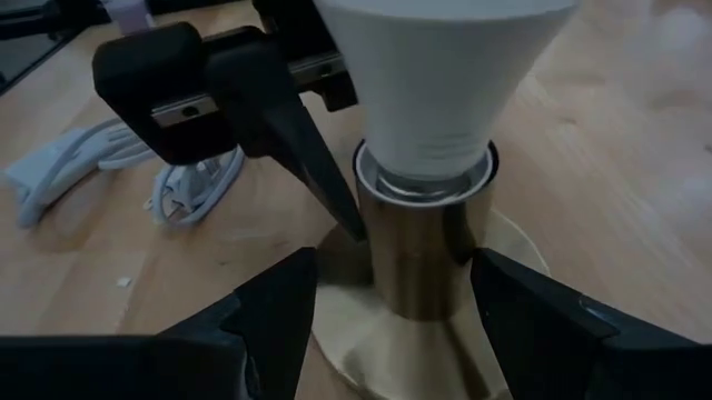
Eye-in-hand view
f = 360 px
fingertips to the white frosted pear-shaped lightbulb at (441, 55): 6.7 cm
